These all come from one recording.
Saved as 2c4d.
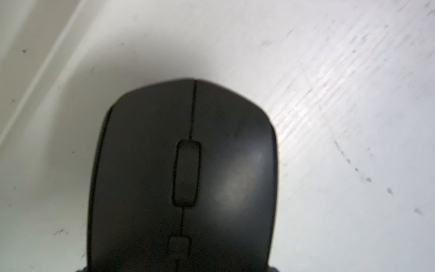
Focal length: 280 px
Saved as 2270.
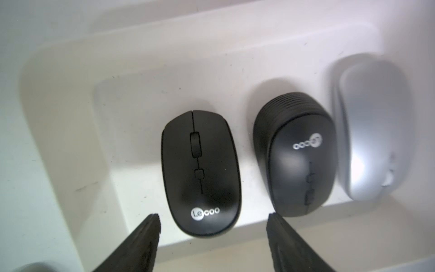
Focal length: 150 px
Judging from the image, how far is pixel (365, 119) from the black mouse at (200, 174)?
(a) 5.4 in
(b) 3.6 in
(a) 5.4 in
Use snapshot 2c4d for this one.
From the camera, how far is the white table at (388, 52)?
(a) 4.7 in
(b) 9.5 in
(a) 4.7 in
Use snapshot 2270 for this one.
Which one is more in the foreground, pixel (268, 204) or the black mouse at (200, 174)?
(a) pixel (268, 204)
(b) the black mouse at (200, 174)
(b) the black mouse at (200, 174)
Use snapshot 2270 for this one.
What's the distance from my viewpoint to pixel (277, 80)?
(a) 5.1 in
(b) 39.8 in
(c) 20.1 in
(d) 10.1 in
(a) 5.1 in
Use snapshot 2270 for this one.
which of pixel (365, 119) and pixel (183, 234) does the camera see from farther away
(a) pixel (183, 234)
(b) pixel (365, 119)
(a) pixel (183, 234)
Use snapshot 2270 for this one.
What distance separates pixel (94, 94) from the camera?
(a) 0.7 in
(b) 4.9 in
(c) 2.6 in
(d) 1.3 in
(b) 4.9 in
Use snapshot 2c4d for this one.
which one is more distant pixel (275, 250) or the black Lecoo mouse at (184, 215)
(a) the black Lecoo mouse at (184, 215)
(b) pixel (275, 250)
(b) pixel (275, 250)
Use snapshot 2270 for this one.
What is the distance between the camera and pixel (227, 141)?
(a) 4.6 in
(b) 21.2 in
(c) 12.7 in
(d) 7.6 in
(a) 4.6 in
